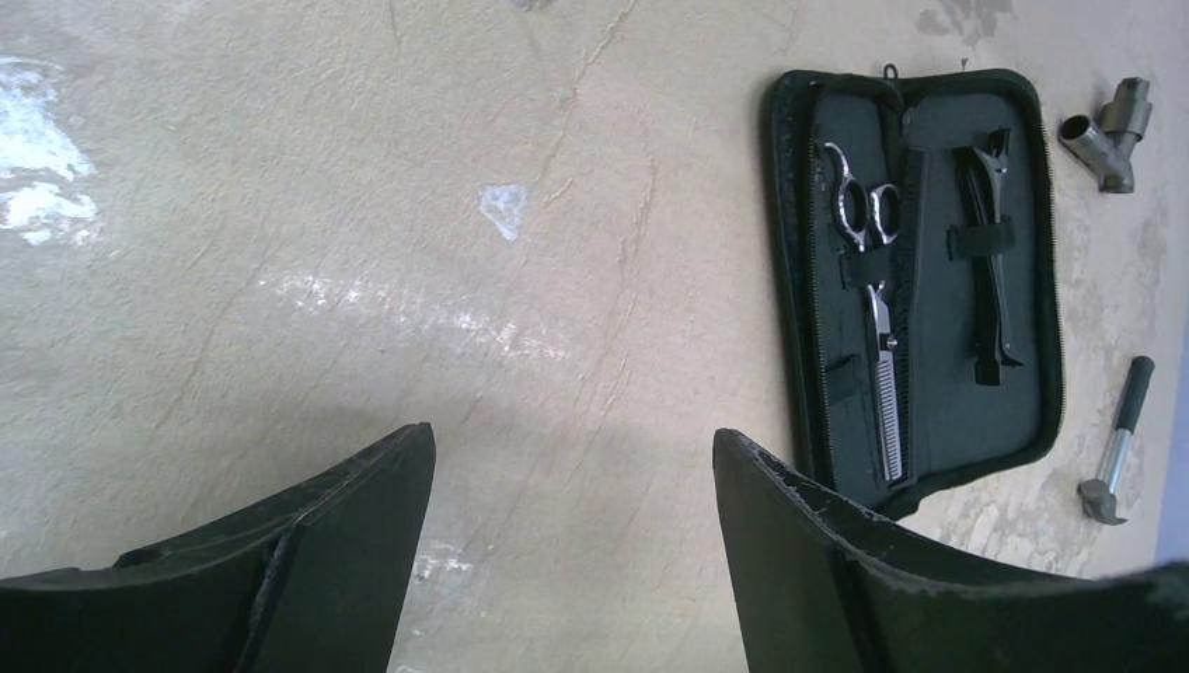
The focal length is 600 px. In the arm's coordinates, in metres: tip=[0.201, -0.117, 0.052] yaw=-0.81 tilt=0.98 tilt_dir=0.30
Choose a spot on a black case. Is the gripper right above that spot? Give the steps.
Black case: pixel (976, 428)
Spot straight below the gripper: (493, 419)
Offset right in the image ≈ 0.276 m
Offset up in the image ≈ -0.022 m
Image right, in the arm's axes = (cos(yaw), sin(yaw)) = (cos(-0.81), sin(-0.81)) = (0.689, -0.724)
Image up, in the arm's axes = (-sin(yaw), cos(yaw)) = (0.724, 0.689)
Move = offset right * image right + offset up * image up = 0.276 * (0.689, -0.724) + (-0.022) * (0.724, 0.689) = (0.174, -0.215) m
New position = tip + move = (0.201, -0.117) + (0.174, -0.215) = (0.375, -0.332) m
Distance to move = sqrt(0.174^2 + (-0.215)^2) = 0.277 m
Lined up (within 0.02 m)? 0.277 >= 0.02, so no
